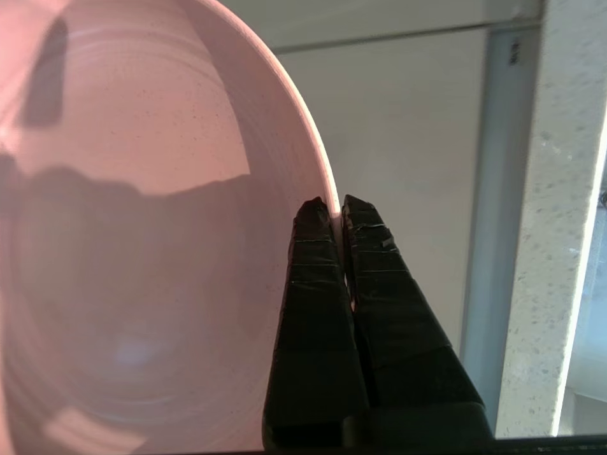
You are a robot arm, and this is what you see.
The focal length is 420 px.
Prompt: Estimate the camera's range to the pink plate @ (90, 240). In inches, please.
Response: 7.3 inches

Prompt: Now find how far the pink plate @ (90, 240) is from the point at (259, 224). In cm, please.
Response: 8.5 centimetres

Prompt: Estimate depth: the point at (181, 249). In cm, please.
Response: 17.1 centimetres

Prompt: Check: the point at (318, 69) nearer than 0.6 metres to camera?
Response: yes

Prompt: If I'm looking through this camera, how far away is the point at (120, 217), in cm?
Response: 18.0 centimetres

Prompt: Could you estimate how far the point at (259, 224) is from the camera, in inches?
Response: 6.1 inches

